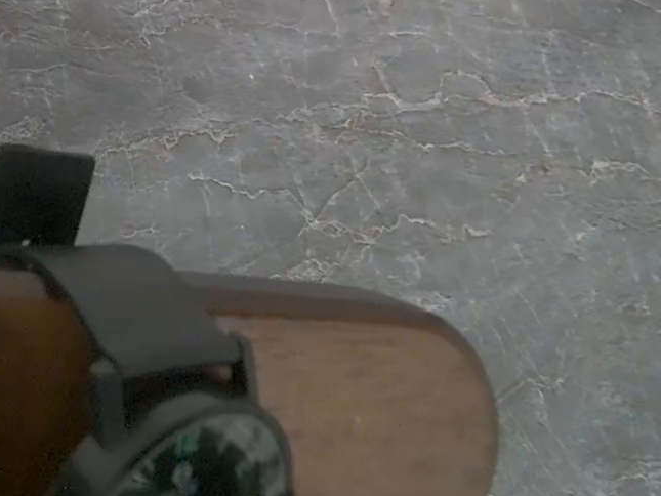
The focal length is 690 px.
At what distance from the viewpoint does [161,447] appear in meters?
0.083

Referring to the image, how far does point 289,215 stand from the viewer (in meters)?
0.306

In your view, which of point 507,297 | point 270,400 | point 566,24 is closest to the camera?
point 270,400

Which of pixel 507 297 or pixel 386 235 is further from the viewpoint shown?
pixel 507 297

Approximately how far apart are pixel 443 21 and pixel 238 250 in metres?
0.177

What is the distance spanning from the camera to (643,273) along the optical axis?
0.403 metres

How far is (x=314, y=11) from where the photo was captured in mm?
342

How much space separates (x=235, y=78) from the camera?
0.309 meters

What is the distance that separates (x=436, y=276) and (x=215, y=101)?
4.86 inches

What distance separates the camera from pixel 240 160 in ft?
0.986

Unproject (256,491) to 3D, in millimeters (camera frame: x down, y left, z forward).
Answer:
(29, 11, 95)

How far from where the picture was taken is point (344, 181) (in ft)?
1.068

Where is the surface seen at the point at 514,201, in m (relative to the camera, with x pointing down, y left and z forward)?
(-0.024, -0.085, 0.374)

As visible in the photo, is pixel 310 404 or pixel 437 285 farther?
pixel 437 285

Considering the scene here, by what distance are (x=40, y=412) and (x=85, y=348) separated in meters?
0.010

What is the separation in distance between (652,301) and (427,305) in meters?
0.132

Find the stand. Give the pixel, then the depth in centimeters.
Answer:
[369,427], 12.3 centimeters

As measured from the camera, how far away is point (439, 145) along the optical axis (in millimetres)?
359
